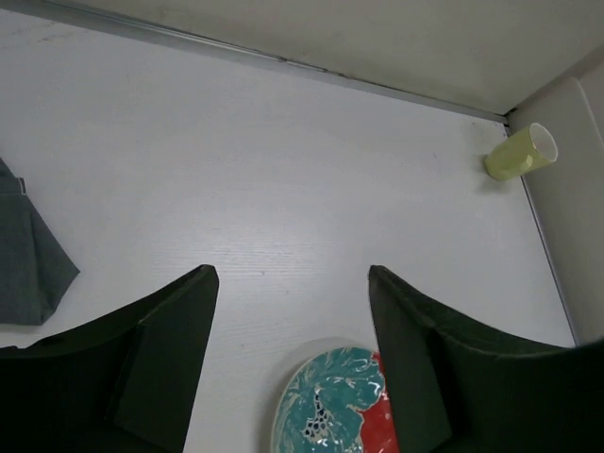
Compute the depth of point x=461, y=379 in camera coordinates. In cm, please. 6 cm
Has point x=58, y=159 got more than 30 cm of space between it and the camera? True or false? True
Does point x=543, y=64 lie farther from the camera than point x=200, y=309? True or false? True
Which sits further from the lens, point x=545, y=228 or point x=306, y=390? Point x=545, y=228
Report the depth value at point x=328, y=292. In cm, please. 51 cm
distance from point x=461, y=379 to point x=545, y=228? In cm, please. 93 cm
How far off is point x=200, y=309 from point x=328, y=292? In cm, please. 39 cm
